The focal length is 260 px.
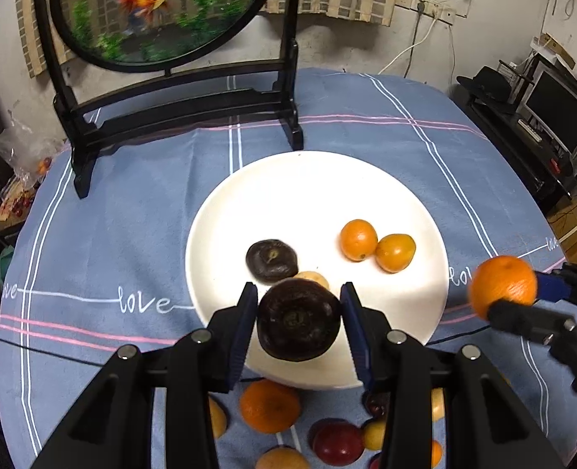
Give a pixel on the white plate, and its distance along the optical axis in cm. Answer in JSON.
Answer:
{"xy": [298, 183], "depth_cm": 29.4}

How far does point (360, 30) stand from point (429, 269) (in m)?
0.99

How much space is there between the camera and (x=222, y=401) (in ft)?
0.59

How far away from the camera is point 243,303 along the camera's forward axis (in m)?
0.10

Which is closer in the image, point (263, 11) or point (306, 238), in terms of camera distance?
point (306, 238)

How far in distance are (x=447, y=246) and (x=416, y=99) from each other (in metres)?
0.36

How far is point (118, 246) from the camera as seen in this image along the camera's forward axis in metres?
0.25

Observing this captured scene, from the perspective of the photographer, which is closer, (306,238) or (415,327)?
(415,327)

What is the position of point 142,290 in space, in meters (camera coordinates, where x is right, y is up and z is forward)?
(-0.143, -0.056, 0.219)

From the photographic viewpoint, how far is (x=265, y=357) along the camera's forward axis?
186 mm

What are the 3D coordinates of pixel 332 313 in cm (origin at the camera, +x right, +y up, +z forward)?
(2.0, -3.6, 11.2)

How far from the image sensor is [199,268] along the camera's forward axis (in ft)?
0.71

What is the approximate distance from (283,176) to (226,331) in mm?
230

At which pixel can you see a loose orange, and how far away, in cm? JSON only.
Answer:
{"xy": [270, 405], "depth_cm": 15.5}

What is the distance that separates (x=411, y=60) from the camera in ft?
2.80

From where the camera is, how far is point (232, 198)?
0.27 m

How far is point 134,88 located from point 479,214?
0.52m

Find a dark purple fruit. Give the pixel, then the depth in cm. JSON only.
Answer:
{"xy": [298, 320], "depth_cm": 11.0}

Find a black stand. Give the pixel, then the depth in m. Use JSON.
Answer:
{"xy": [182, 108], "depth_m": 0.321}

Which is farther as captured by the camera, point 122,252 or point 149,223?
point 149,223

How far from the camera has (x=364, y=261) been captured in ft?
0.83

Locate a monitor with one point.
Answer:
[557,108]
